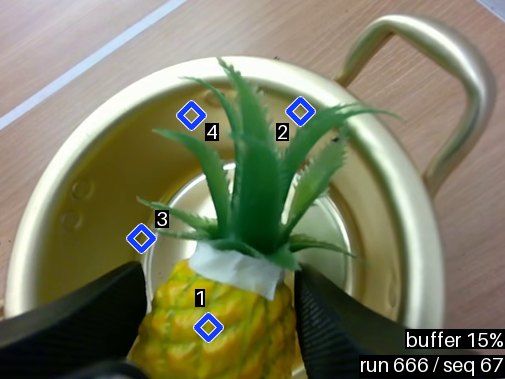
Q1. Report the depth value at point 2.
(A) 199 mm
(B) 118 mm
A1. (B)

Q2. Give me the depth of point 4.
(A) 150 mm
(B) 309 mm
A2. (A)

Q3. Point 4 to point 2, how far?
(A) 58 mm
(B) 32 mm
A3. (A)

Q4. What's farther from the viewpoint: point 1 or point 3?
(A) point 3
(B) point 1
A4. (A)

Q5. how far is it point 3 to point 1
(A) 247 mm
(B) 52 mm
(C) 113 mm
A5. (C)

